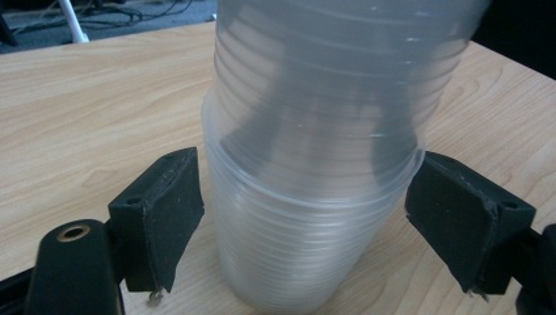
What's the camera's distance to pixel <333, 194> (centimeters)? No need to be exact.
about 8 cm

Would you say pixel <387, 264> lies more than 10 cm from where the camera is?
yes

Quick one: pixel <173, 54> or pixel <146, 272>, which is farther out from the camera?
pixel <173, 54>

What is the Euclidean distance between pixel <333, 194> and pixel <371, 105> (centimeters)? No need to be exact.
about 3 cm

What's the depth to pixel <47, 160> (centimeters)? No need to be exact.
about 19 cm

From where this photo was taken, how far away is pixel <371, 105> (centimeters)? No need to be exact.
about 6 cm

Give me the depth of pixel <425, 234>. Report lengths in centimeters. No need to be exact.
about 9 cm

